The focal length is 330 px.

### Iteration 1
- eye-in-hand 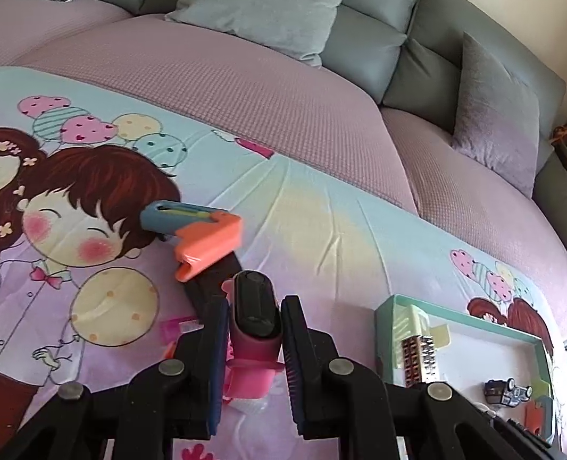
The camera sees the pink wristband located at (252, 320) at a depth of 4 inches.
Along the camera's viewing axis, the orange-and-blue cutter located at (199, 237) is 9 inches out.

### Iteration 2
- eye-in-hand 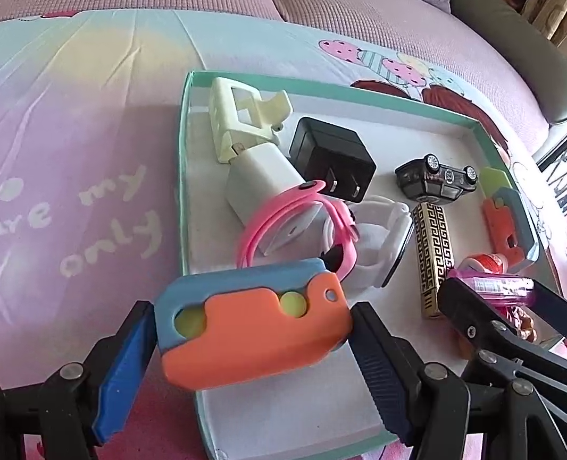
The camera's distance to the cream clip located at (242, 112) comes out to 7 inches.
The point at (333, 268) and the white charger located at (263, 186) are 2 inches apart.
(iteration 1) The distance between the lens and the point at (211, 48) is 23 inches.
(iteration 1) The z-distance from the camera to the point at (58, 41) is 17 inches.
